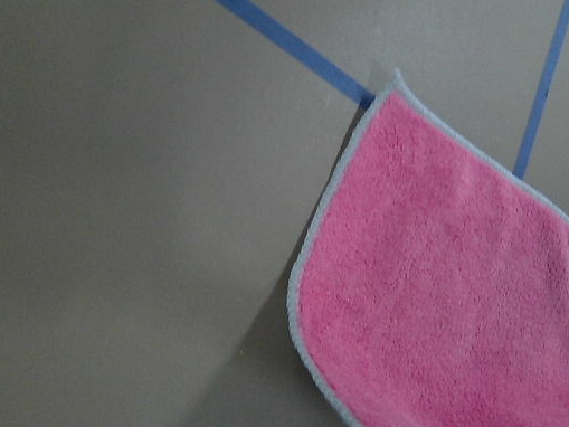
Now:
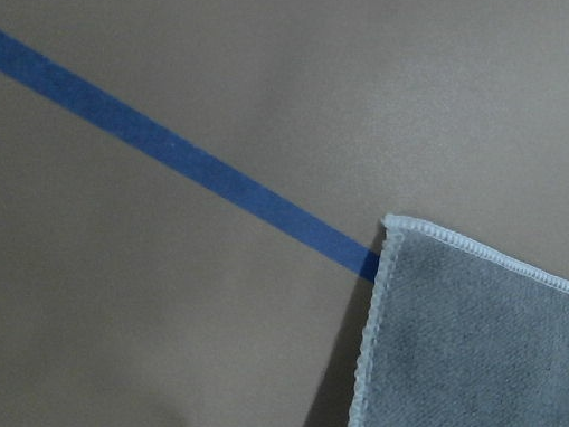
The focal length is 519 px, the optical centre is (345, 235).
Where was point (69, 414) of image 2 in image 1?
[123, 139]
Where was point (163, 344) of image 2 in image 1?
[186, 99]
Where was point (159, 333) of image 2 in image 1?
[182, 91]
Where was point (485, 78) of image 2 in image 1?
out of view
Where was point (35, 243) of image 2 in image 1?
[93, 13]
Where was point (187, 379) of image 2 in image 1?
[204, 127]
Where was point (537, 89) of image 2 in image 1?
out of view
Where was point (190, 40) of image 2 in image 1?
out of view
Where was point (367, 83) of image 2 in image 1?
out of view
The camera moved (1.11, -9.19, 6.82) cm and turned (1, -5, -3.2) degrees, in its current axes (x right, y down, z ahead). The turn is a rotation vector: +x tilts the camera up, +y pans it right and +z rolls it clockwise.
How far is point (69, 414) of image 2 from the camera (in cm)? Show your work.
Match in image 1: (123, 139)
Lens distortion: small
Without the rotation = (123, 139) rotated by (-1, 5, 3.2) degrees = (181, 141)
Disparity in y = 141 - 414 = -273 px
Pixels from centre = 141 - 235 = -94 px
Depth = (focal length * move down - pixels from centre * move ahead) / disparity = (519 * (-9.19) - (-94) * 6.82) / (-273) = (-4769.61 - (-641.08)) / (-273) = -4128.53 / (-273) = 15.1 cm
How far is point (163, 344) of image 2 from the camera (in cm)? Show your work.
Match in image 1: (186, 99)
Lens distortion: small
Without the rotation = (186, 99) rotated by (-1, 5, 3.2) degrees = (242, 104)
Disparity in y = 104 - 344 = -240 px
Pixels from centre = 104 - 235 = -131 px
Depth = (focal length * move down - pixels from centre * move ahead) / disparity = (519 * (-9.19) - (-131) * 6.82) / (-240) = (-4769.61 - (-893.42)) / (-240) = -3876.19 / (-240) = 16.2 cm
